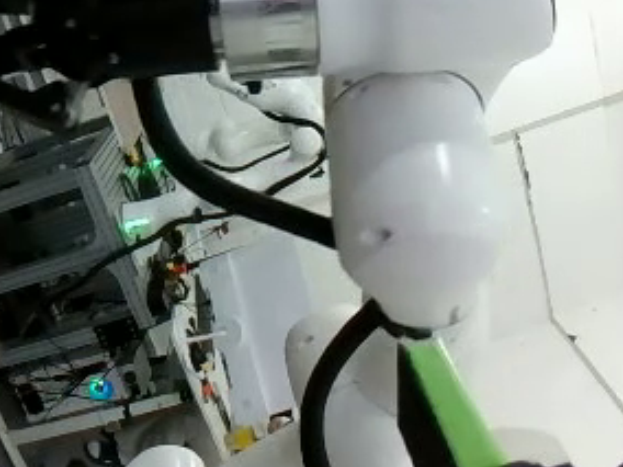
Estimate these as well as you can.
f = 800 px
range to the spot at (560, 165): 15 feet.
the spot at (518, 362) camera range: 15 feet.
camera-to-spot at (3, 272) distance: 9 feet.
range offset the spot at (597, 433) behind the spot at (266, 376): 4 feet.
